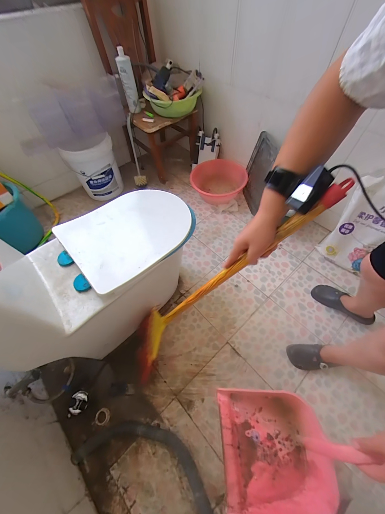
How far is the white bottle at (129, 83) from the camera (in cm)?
115.2
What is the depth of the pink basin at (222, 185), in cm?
140.7
